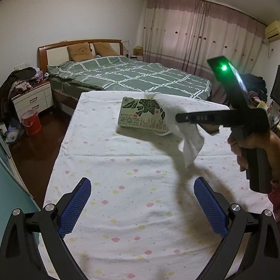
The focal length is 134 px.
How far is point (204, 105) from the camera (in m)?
0.494
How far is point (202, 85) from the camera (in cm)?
153.2
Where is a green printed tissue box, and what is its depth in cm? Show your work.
Location: (142, 115)
Edge pixels: (143, 129), (150, 98)
Size in the image = sqrt((150 - 143)**2 + (129 - 98)**2) = 32 px
Actual size ~ 7.4 cm
Distance = focal length * actual size / size in the image = 134 * 7.4 / 32 = 31.0 cm
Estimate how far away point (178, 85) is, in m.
1.298
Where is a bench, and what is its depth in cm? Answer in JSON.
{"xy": [120, 196], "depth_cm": 20.2}
